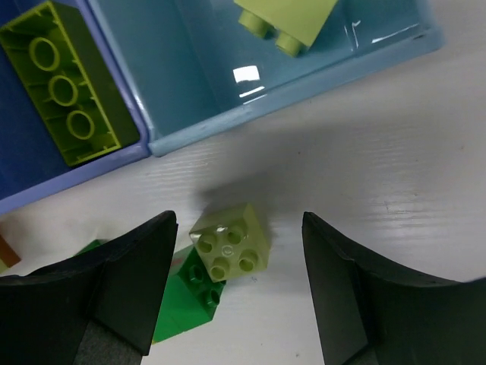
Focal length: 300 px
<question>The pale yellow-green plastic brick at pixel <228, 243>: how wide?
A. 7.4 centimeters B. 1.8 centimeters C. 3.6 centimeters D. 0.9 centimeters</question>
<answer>C</answer>
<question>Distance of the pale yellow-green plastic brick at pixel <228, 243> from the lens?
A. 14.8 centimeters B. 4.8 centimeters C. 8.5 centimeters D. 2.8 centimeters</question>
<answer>A</answer>
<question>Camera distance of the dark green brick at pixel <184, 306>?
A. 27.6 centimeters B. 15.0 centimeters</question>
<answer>B</answer>
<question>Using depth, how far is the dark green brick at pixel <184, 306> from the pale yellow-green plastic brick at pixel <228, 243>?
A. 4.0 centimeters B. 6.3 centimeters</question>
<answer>A</answer>
